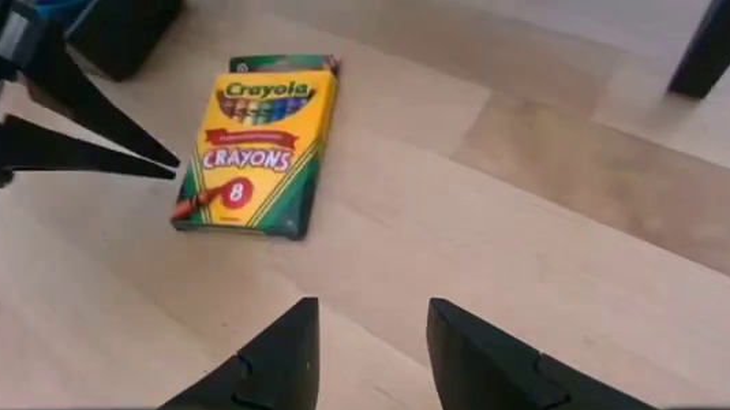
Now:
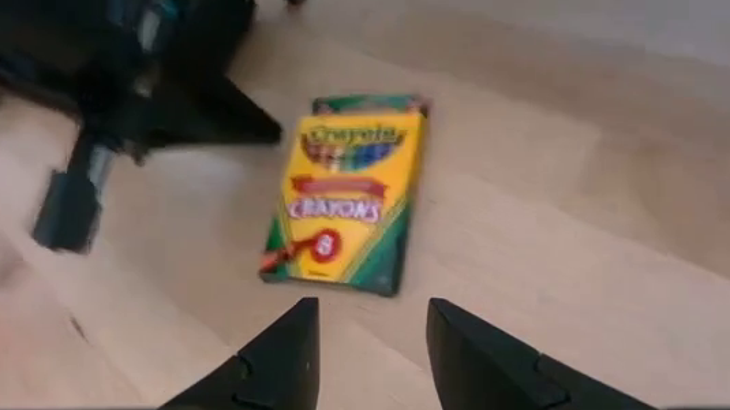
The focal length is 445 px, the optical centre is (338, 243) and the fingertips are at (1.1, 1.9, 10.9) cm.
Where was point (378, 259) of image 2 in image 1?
[286, 204]
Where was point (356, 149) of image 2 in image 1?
[270, 104]
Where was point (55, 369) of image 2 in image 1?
out of view
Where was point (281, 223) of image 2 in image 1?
[195, 173]
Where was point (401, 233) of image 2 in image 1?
[309, 179]
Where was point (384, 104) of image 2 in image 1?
[297, 63]
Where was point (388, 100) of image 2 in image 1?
[302, 60]
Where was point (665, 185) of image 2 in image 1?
[540, 137]
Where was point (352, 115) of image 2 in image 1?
[267, 73]
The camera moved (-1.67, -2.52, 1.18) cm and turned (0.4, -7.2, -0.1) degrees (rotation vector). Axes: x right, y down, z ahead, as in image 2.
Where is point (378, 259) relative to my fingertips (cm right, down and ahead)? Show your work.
In image 1: (286, 204)
Lens distortion: small
Corrected for the turn = (286, 204) rotated by (-0.4, 7.2, 0.1) degrees = (342, 207)
Parallax in y = 207 - 259 = -52 px
Pixels from centre = 207 - 243 = -36 px
Depth = (focal length * move down - pixels from centre * move ahead) / parallax = (445 * (-2.52) - (-36) * 1.18) / (-52) = (-1121.4 - (-42.48)) / (-52) = -1078.92 / (-52) = 20.7 cm
Right of the camera = (x - centre x) * depth / focal length = (378 - 338) * 20.7 / 445 = 1.9 cm
Down from the camera = (y - centre y) * depth / focal length = (259 - 243) * 20.7 / 445 = 0.7 cm
From the fingertips = (right, down, depth) - fingertips = (1.9, 0.7, 20.7) - (1.1, 1.9, 10.9) = (0.8, -1.2, 9.8) cm
Between the fingers? no
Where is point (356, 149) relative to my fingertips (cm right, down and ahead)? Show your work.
In image 1: (270, 104)
Lens distortion: small
Corrected for the turn = (270, 104) rotated by (-0.4, 7.2, 0.1) degrees = (327, 109)
Parallax in y = 109 - 149 = -40 px
Pixels from centre = 109 - 243 = -134 px
Depth = (focal length * move down - pixels from centre * move ahead) / parallax = (445 * (-2.52) - (-134) * 1.18) / (-40) = (-1121.4 - (-158.12)) / (-40) = -963.28 / (-40) = 24.1 cm
Right of the camera = (x - centre x) * depth / focal length = (356 - 338) * 24.1 / 445 = 1.0 cm
Down from the camera = (y - centre y) * depth / focal length = (149 - 243) * 24.1 / 445 = -5.1 cm
From the fingertips = (right, down, depth) - fingertips = (1.0, -5.1, 24.1) - (1.1, 1.9, 10.9) = (-0.1, -7.0, 13.2) cm
Between the fingers? no
